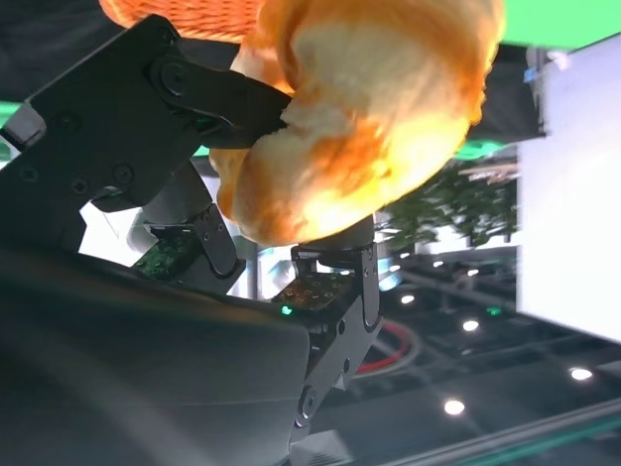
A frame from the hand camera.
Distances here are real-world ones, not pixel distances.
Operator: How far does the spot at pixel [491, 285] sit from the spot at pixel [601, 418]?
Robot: Going straight from the spot at pixel [601, 418] to the spot at pixel [491, 285] covers 209.9 centimeters.
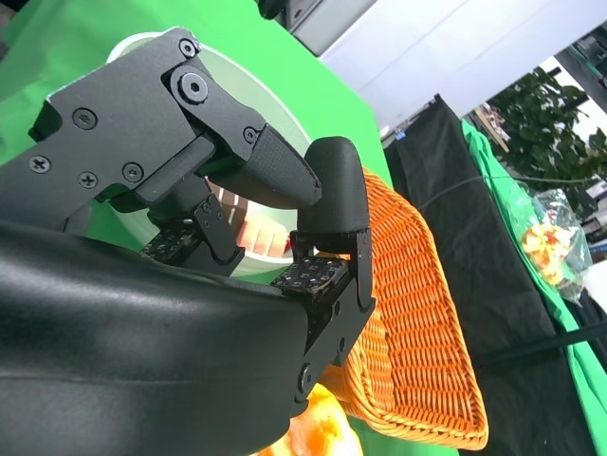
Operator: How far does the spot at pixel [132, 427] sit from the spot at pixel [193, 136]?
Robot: Going straight from the spot at pixel [193, 136] to the spot at pixel [132, 427] covers 7.0 centimeters.
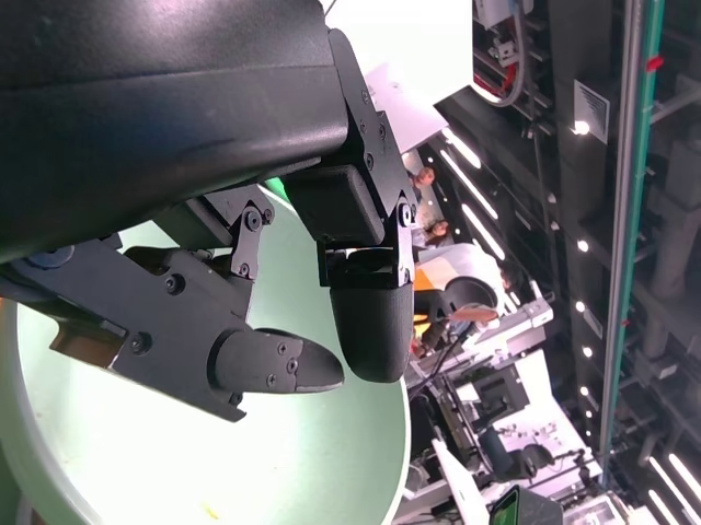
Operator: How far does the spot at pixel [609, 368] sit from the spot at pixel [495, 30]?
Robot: Going straight from the spot at pixel [495, 30] to the spot at pixel [609, 368] covers 413.9 centimeters.
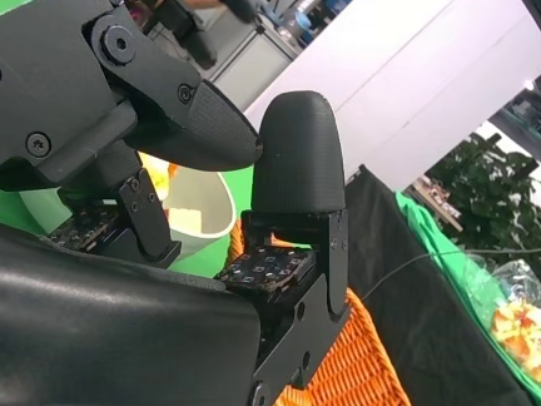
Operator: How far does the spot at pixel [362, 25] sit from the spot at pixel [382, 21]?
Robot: Going straight from the spot at pixel [382, 21] to the spot at pixel [362, 25] covers 10.3 centimeters.
